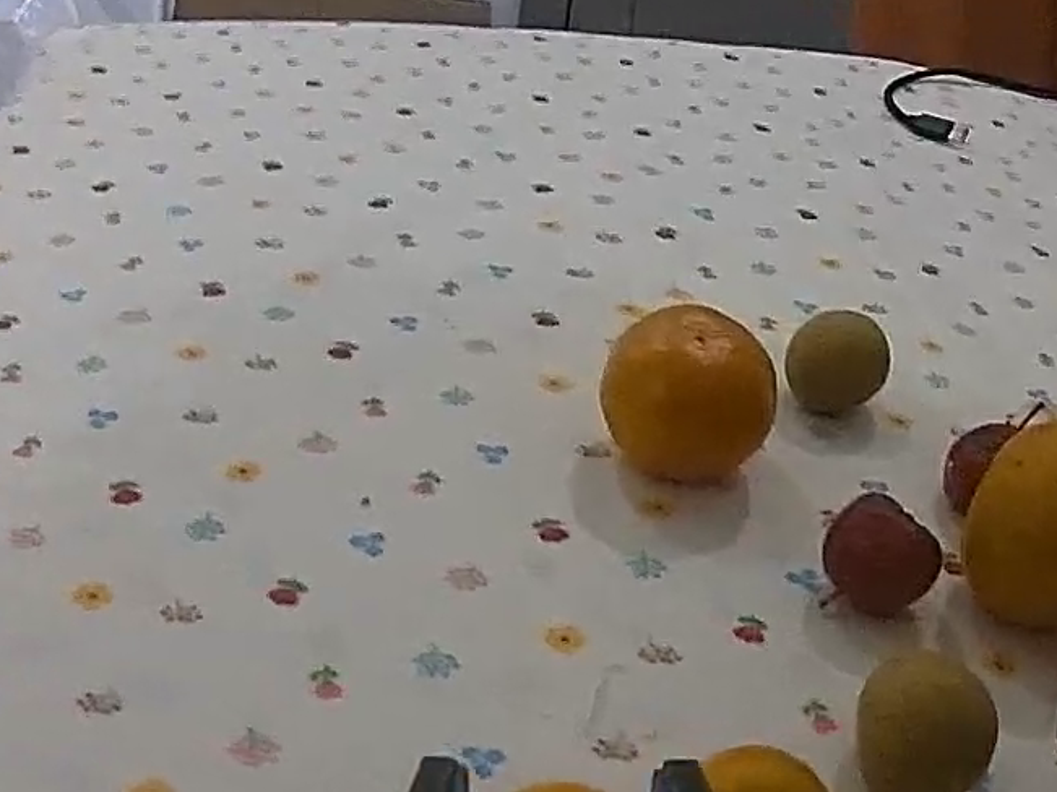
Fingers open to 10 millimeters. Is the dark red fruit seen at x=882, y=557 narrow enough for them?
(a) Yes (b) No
b
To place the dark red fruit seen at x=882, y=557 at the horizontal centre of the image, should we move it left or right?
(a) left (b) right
a
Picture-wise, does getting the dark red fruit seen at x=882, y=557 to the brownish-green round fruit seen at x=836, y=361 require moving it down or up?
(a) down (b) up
b
